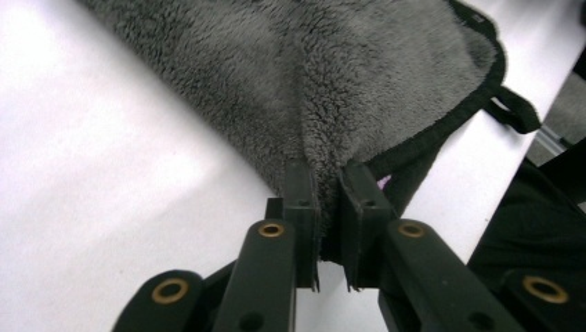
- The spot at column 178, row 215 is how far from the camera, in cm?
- 11.4cm
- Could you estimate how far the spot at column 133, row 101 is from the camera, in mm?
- 126mm
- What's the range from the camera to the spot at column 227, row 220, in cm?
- 11.8cm
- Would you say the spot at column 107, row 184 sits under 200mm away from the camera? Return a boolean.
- True
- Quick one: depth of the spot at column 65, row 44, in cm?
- 12.8cm
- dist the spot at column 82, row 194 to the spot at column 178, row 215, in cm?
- 3.5cm
